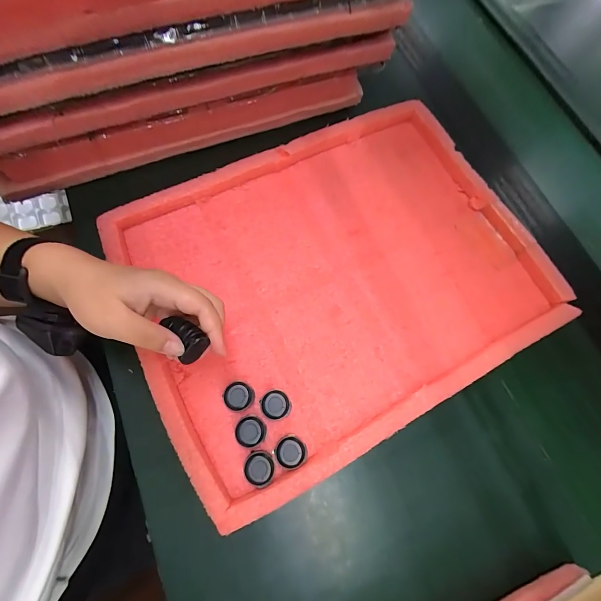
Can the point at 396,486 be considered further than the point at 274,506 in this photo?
Yes

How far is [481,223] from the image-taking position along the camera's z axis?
0.410m

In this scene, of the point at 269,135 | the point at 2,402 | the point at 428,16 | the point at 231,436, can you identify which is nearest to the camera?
the point at 2,402

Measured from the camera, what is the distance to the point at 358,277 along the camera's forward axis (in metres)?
0.377

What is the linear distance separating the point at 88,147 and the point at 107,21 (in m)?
0.143

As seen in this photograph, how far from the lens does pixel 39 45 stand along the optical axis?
0.903 ft

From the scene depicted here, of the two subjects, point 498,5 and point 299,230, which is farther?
point 498,5

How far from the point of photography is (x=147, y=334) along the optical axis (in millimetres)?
236

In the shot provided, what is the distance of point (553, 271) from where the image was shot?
381 millimetres

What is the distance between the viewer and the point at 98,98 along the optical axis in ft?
1.050

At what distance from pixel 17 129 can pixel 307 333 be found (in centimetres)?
36.6

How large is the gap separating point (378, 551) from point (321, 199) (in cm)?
39.7

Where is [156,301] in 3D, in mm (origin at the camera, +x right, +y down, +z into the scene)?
(-113, 1, 245)

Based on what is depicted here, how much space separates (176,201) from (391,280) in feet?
0.917

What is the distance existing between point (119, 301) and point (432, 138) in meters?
0.438

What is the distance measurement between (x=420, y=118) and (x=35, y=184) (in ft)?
1.668

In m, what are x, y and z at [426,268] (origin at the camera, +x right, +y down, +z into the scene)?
(0.156, -0.040, 0.387)

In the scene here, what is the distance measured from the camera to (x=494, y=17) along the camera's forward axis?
605 mm

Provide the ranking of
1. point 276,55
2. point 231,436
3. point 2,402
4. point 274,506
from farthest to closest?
point 276,55 > point 231,436 > point 274,506 > point 2,402

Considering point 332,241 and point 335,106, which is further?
point 335,106

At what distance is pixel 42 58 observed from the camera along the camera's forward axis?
28.9cm

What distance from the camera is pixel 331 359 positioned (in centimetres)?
34.7

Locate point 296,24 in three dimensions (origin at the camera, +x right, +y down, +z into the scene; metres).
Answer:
(-0.004, -0.293, 0.331)
